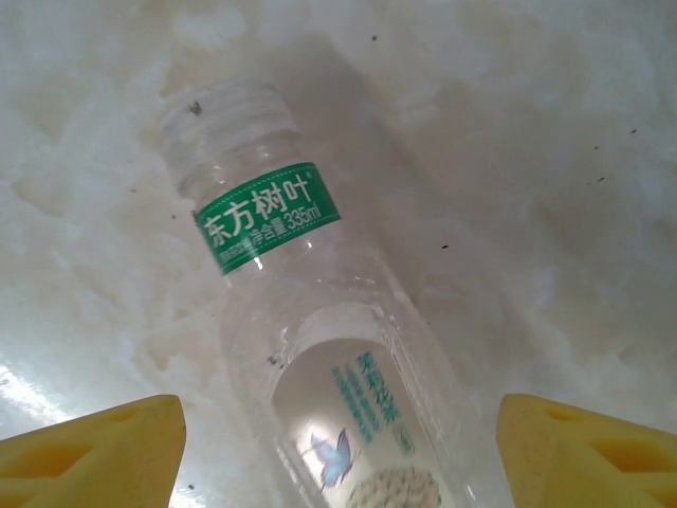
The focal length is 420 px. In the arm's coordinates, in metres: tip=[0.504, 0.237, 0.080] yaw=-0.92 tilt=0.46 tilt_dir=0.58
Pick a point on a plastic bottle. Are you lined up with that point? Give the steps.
Plastic bottle: at (358, 410)
Where the gripper would land: (340, 405)
Offset right in the image ≈ 0.004 m
Offset up in the image ≈ -0.001 m
Image right, in the arm's axes = (cos(yaw), sin(yaw)) = (cos(-0.92), sin(-0.92)) = (0.606, -0.796)
Image up, in the arm's axes = (-sin(yaw), cos(yaw)) = (0.796, 0.606)
Move = offset right · image right + offset up · image up = 0.004 · (0.606, -0.796) + (-0.001) · (0.796, 0.606) = (0.002, -0.004) m
Target = tip + move = (0.504, 0.237) + (0.002, -0.004) = (0.506, 0.233) m
Distance to move = √(0.002² + (-0.004)²) = 0.004 m
Lined up (within 0.02 m)? 0.004 < 0.02, so yes
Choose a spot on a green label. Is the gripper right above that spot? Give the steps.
Green label: at (286, 203)
Where the gripper would land: (340, 405)
Offset right in the image ≈ -0.014 m
Offset up in the image ≈ 0.050 m
Image right, in the arm's axes = (cos(yaw), sin(yaw)) = (cos(-0.92), sin(-0.92)) = (0.606, -0.796)
Image up, in the arm's axes = (-sin(yaw), cos(yaw)) = (0.796, 0.606)
Move = offset right · image right + offset up · image up = -0.014 · (0.606, -0.796) + 0.050 · (0.796, 0.606) = (0.031, 0.041) m
Target = tip + move = (0.504, 0.237) + (0.031, 0.041) = (0.535, 0.278) m
Distance to move = √(0.031² + 0.041²) = 0.051 m
Lined up (within 0.02 m)? 0.051 ≥ 0.02, so no
